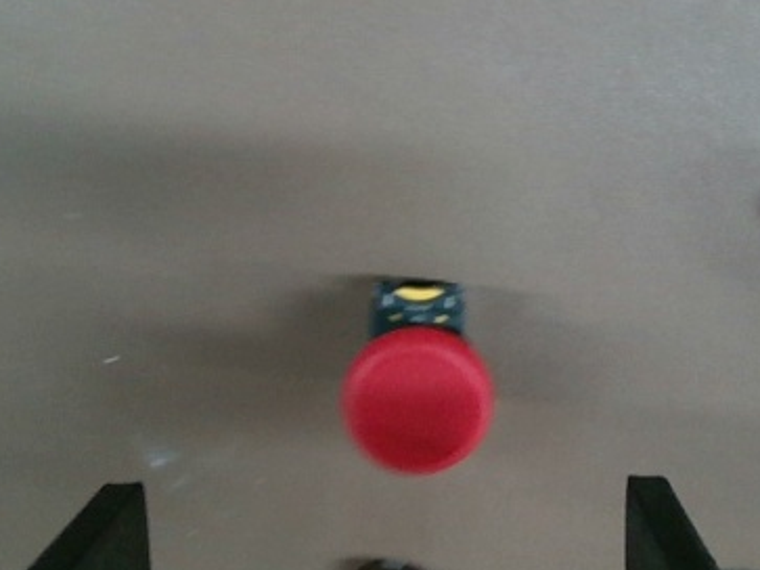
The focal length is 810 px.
How far are the fingers' ends from the red button seen at x=419, y=397? In inches, please. Answer: 1.7
